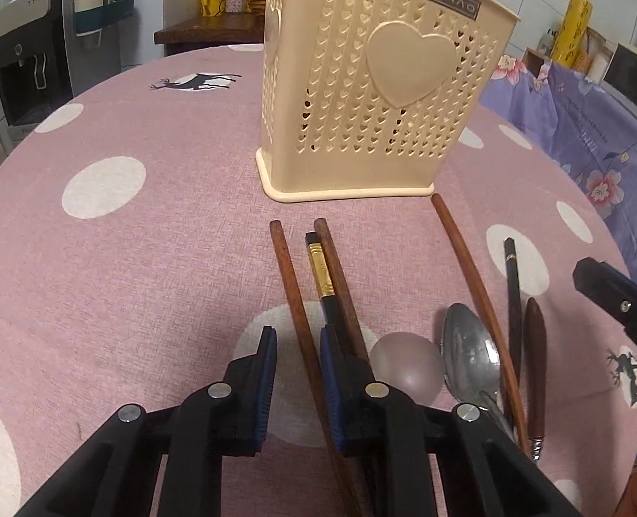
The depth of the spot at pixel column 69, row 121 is 21.6 centimetres.
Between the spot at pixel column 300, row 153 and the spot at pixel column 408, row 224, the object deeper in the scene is the spot at pixel column 408, row 224.
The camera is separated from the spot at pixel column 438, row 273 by 17.3 centimetres.
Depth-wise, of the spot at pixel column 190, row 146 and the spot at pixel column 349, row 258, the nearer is the spot at pixel column 349, row 258.
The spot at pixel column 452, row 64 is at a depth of 12.8 centimetres.
